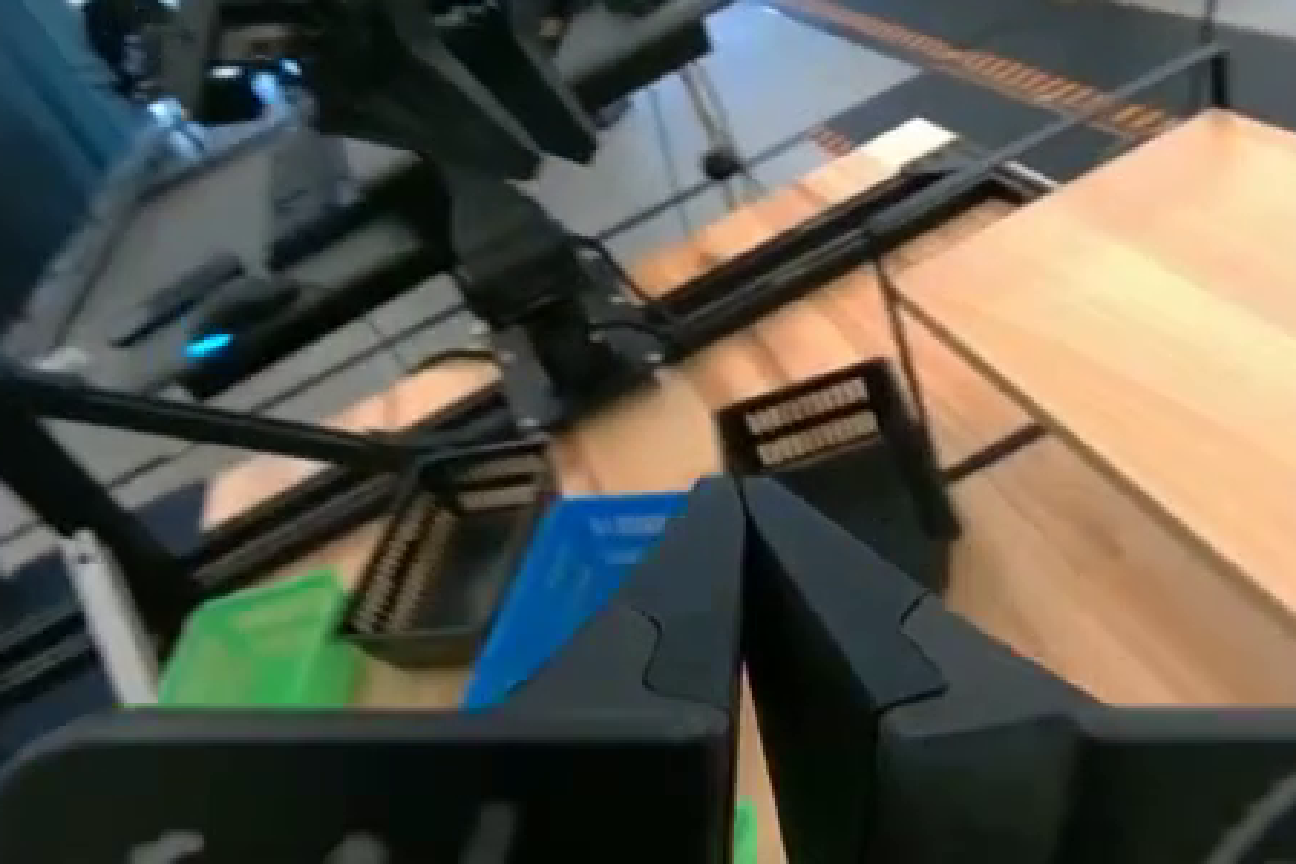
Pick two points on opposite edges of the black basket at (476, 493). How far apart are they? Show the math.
True size ≈ 16.8 cm
Opposite edges: (395, 664), (499, 446)
Size in pixels = √((499 - 395)² + (664 - 446)²) = 242 px
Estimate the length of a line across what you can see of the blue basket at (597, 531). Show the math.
True size ≈ 14.0 cm
Opposite edges: (466, 685), (629, 495)
Size in pixels = √((629 - 466)² + (685 - 495)²) = 250 px
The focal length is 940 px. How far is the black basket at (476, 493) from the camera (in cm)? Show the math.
Distance = focal length × true size / size in pixels = 940 × 16.8 / 242 = 65.3 cm
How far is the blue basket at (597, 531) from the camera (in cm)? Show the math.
Distance = focal length × true size / size in pixels = 940 × 14.0 / 250 = 52.6 cm
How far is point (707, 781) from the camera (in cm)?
3.6
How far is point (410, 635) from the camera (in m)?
0.56
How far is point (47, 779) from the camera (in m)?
0.04
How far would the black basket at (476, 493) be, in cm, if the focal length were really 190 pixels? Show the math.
Distance = focal length × true size / size in pixels = 190 × 16.8 / 242 = 13.2 cm
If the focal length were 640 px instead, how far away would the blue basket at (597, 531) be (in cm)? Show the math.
Distance = focal length × true size / size in pixels = 640 × 14.0 / 250 = 35.8 cm
